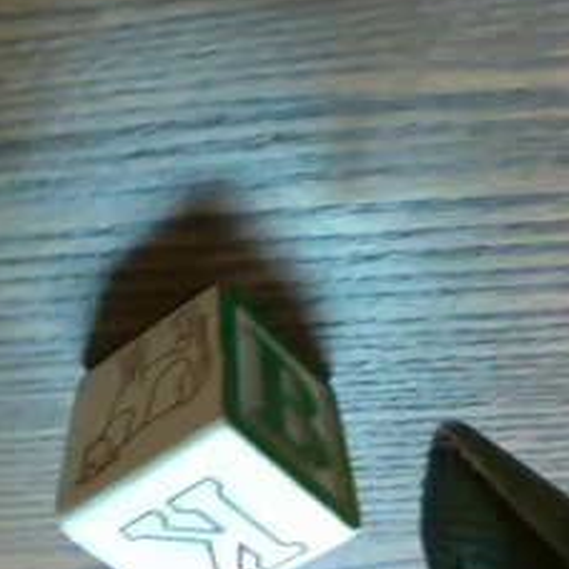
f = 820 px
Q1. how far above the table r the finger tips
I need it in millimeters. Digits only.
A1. 35

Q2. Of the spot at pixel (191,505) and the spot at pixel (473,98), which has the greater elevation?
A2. spot at pixel (191,505)

